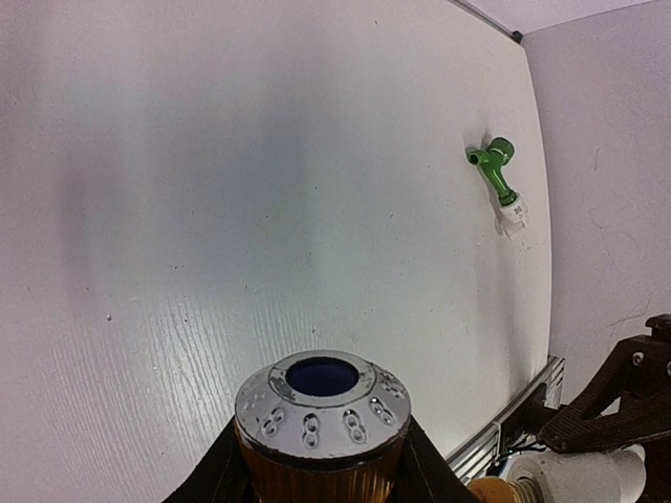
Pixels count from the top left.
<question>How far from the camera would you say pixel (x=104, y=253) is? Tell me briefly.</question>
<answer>Roughly 0.214 m from the viewpoint.</answer>
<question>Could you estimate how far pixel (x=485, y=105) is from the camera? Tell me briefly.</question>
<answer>It's roughly 0.492 m from the lens.</answer>
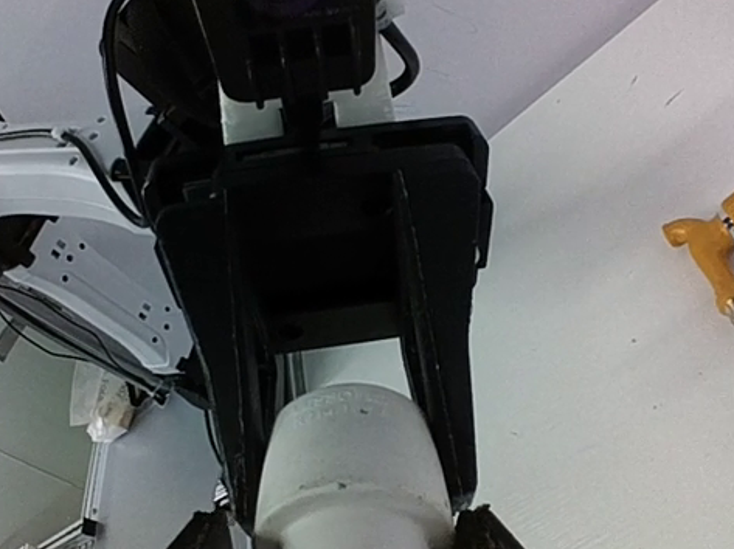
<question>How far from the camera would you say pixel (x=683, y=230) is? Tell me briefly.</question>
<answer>Roughly 0.369 m from the viewpoint.</answer>
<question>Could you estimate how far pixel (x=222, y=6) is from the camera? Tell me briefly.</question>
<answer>It's roughly 0.091 m from the lens.</answer>
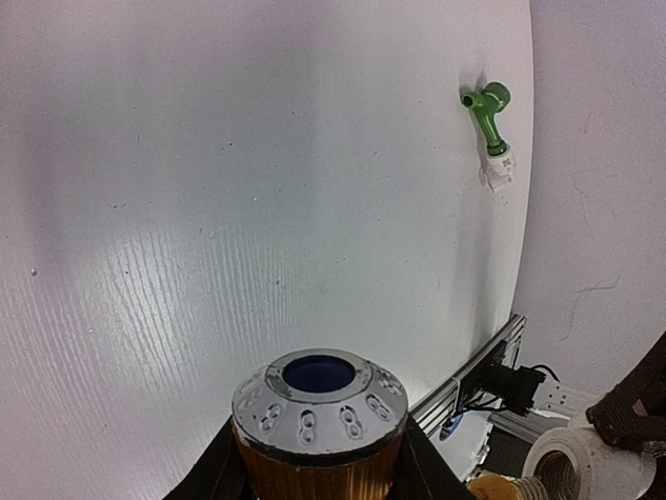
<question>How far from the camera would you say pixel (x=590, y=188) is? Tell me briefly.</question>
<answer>Roughly 0.576 m from the viewpoint.</answer>
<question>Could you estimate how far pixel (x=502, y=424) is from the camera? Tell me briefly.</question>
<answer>It's roughly 0.810 m from the lens.</answer>
